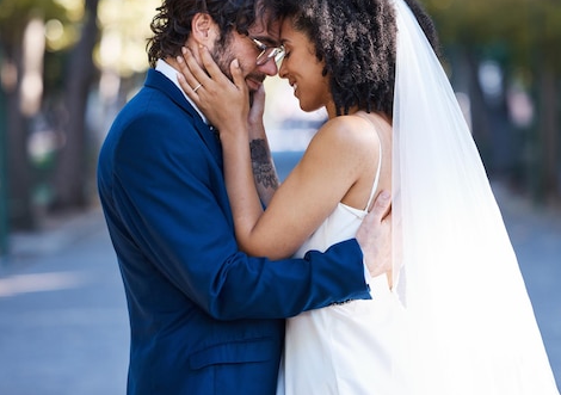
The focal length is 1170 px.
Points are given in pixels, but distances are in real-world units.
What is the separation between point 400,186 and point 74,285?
12.1 metres

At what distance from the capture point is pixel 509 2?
1152 inches

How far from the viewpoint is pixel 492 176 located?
121 ft

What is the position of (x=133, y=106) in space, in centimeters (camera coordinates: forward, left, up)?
(305, 38, 24)

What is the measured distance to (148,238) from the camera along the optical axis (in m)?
2.93

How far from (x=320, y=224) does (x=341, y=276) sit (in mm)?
163

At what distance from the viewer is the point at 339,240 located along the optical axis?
3.09 metres

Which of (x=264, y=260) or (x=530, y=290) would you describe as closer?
(x=264, y=260)

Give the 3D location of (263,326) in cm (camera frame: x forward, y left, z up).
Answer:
(306, 4, -34)

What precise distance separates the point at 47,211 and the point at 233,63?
2385 cm

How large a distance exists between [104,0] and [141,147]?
24.0 metres

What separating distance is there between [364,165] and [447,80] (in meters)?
0.51

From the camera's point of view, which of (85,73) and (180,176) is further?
(85,73)

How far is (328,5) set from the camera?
3.08m

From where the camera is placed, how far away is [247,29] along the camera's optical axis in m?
3.11

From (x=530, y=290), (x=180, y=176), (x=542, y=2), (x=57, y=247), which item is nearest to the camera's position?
(x=180, y=176)

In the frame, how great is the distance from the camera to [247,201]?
10.0 ft

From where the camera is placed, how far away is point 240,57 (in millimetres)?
3133

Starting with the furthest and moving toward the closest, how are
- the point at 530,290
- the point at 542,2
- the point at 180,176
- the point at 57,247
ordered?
1. the point at 542,2
2. the point at 57,247
3. the point at 530,290
4. the point at 180,176

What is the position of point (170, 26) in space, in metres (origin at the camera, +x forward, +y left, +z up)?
(3.15, 0.30, 0.46)

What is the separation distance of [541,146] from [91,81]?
10.8 m

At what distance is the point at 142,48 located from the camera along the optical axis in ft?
104
